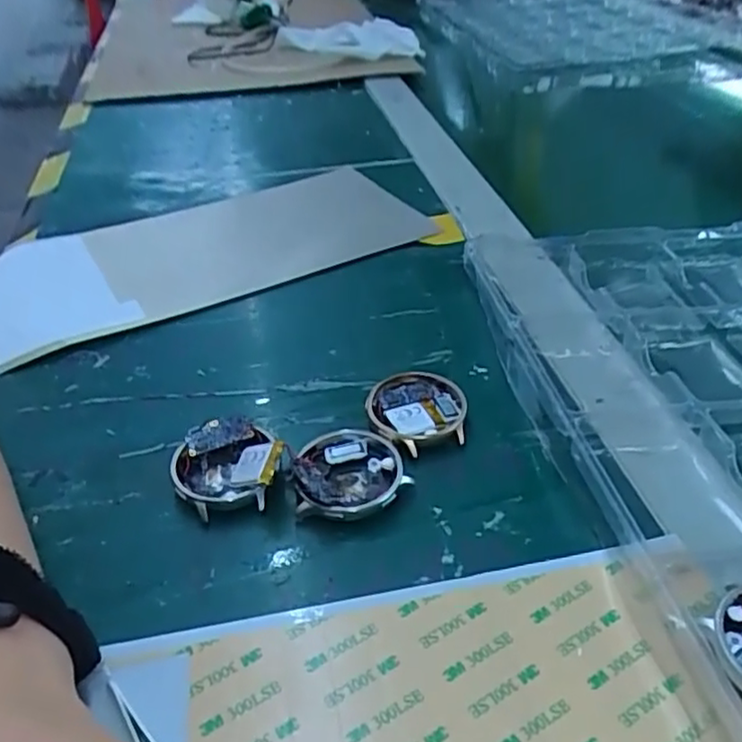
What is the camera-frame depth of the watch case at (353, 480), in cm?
27.4
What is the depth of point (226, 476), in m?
0.27
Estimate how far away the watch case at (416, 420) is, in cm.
30.4
